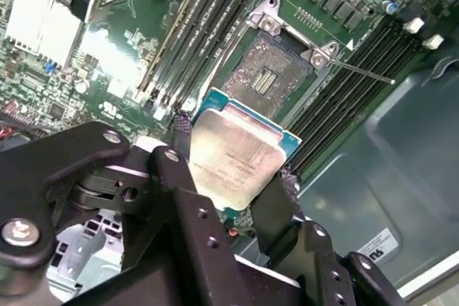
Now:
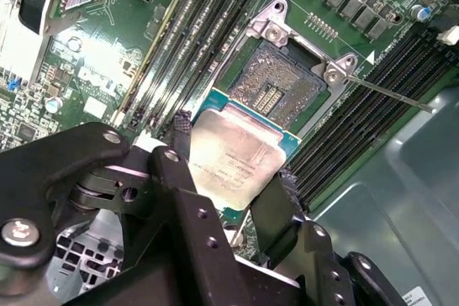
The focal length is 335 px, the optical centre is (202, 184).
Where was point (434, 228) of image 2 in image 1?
[400, 182]
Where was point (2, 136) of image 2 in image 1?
[35, 114]
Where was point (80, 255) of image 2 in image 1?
[98, 224]
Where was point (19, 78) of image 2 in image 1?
[55, 63]
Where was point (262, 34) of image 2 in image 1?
[259, 25]
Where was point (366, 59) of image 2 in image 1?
[346, 46]
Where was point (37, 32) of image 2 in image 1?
[83, 20]
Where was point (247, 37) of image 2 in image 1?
[247, 27]
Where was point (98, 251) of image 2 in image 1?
[114, 221]
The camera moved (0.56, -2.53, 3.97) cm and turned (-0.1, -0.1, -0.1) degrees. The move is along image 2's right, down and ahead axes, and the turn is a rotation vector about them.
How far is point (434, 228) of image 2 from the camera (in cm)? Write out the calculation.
Same point in image 1: (400, 182)
Lens distortion: small
With the camera's turn undone = (400, 182) rotated by (0.1, 0.1, 0.1) degrees = (401, 182)
Parallax in y = 182 - 228 = -46 px
Pixels from centre = 182 - 184 = -2 px
Depth = (focal length * move down - pixels from centre * move ahead) / parallax = (335 * (-2.53) - (-2) * 3.97) / (-46) = (-847.55 - (-7.94)) / (-46) = -839.61 / (-46) = 18.3 cm
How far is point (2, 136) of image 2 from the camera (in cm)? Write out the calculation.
Same point in image 1: (35, 114)
Lens distortion: small
With the camera's turn undone = (35, 114) rotated by (0.1, 0.1, 0.1) degrees = (36, 113)
Parallax in x = 36 - 2 = 34 px
Pixels from centre = 36 - 202 = -166 px
Depth = (focal length * move right - pixels from centre * move ahead) / parallax = (335 * 0.56 - (-166) * 3.97) / 34 = (187.6 - (-659.02)) / 34 = 846.62 / 34 = 24.9 cm
